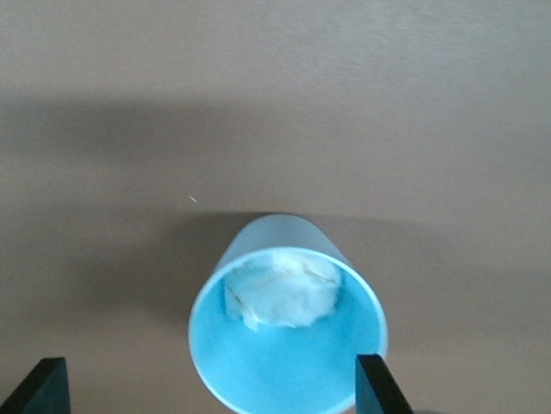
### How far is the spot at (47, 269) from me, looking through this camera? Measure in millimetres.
Close to 267 millimeters.

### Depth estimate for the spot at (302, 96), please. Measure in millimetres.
Roughly 244 millimeters.

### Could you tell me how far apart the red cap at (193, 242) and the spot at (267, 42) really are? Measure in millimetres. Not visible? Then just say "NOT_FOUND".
NOT_FOUND

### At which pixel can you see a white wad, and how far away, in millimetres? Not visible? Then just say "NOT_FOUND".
(282, 290), 246 millimeters

